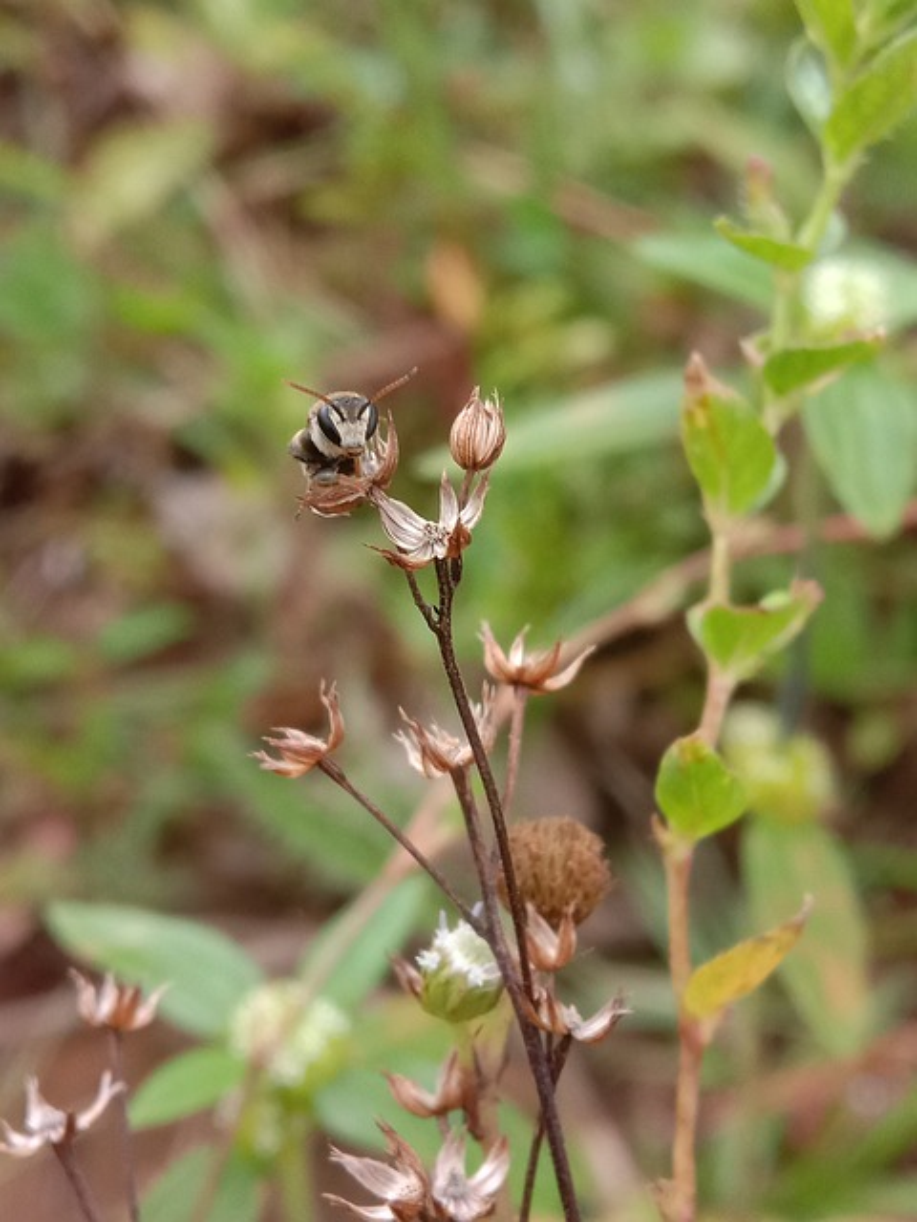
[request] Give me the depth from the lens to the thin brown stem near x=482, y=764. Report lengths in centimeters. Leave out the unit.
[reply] 14.7
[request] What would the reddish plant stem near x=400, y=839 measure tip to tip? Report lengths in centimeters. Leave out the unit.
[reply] 1.6
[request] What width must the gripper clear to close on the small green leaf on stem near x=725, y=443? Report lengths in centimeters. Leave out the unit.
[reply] 0.7
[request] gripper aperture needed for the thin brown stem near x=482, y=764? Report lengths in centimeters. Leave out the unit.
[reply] 0.1
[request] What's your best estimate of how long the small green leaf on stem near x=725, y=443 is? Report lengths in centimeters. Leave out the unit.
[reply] 1.3
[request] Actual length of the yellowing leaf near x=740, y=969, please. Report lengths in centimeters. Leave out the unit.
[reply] 1.2
